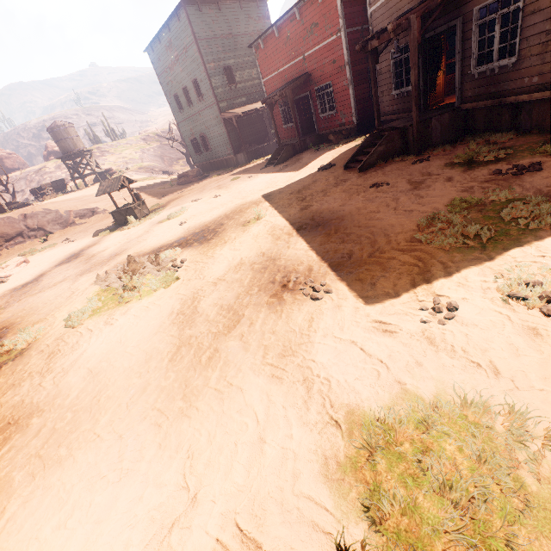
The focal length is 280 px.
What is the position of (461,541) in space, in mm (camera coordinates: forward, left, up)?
(1597, -1080, -1544)

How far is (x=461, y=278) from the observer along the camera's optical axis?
361cm

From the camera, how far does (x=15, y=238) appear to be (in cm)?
1962

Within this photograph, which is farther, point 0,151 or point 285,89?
point 0,151

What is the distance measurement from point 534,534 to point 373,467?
901 mm

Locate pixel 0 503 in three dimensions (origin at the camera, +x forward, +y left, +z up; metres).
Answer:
(2.79, 2.78, -2.30)

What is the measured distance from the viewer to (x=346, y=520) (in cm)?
188

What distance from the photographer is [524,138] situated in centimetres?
727

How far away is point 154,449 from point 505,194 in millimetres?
6753

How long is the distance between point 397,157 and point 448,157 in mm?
1693

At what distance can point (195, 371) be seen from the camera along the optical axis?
3.58m

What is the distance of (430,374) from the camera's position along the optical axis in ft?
8.45

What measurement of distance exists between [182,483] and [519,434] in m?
2.68

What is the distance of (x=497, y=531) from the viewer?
156 centimetres

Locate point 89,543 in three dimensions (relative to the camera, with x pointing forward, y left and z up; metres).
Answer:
(2.22, 1.50, -2.16)

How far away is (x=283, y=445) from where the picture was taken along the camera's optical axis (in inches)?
96.1

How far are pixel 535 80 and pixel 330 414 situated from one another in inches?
382

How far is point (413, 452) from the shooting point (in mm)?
2094

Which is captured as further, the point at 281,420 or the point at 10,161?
the point at 10,161

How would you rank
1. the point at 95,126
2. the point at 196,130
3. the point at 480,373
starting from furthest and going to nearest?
1. the point at 95,126
2. the point at 196,130
3. the point at 480,373

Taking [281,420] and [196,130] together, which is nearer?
[281,420]

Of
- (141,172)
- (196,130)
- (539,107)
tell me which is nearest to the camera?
(539,107)

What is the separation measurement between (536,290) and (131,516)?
14.7 feet
